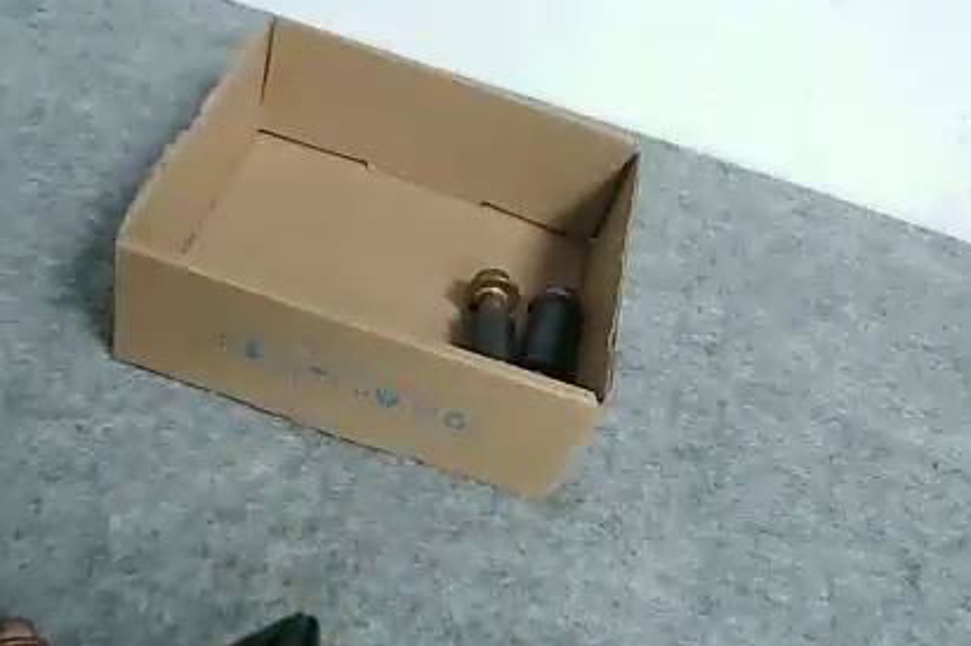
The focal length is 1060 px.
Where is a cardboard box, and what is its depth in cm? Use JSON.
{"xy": [307, 234], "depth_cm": 38.6}
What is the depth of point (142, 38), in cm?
44.2
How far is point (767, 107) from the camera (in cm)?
48.9
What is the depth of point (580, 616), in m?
0.312
